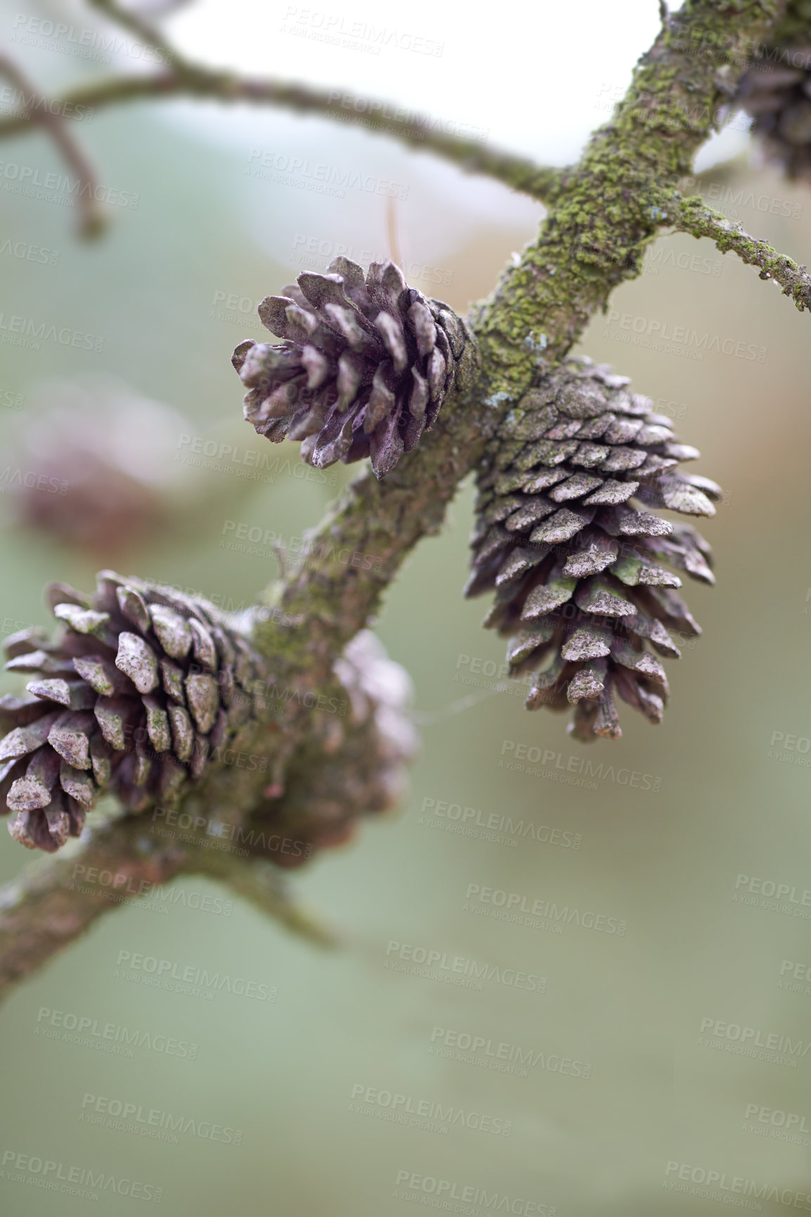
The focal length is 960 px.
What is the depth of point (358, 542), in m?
0.149
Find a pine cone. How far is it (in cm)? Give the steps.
Location: (589, 545)
Opposite edges: (582, 359), (593, 735)
Size in pixels = sqrt((593 - 582)^2 + (735 - 359)^2) = 376 px
True size: about 5.3 cm
Distance from the camera = focal length * true size / size in pixels = 960 * 5.3 / 376 = 13.5 cm
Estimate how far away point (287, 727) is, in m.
0.160
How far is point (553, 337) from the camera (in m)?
0.143
